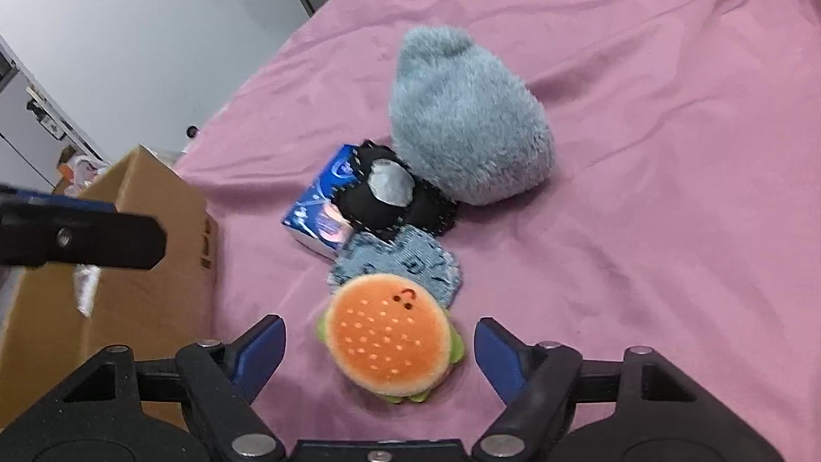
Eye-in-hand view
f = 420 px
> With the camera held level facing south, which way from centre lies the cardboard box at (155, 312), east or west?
east
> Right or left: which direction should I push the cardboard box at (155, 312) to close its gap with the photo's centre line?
right
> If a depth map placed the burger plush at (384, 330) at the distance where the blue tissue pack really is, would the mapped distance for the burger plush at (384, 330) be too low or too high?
too high
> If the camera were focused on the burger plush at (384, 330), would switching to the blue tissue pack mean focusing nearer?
no
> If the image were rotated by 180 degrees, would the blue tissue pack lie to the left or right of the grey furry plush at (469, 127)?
right
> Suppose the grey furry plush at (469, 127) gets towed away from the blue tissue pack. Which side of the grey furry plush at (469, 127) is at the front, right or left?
right
